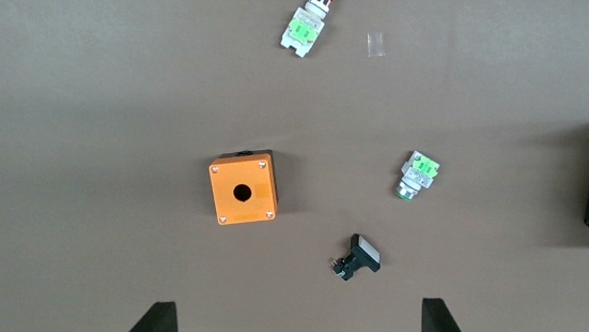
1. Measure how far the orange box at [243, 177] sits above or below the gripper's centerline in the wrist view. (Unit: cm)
0.3 cm up
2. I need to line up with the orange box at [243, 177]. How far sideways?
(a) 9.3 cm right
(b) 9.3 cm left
b
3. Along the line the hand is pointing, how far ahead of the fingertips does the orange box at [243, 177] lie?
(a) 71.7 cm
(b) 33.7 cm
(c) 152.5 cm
b
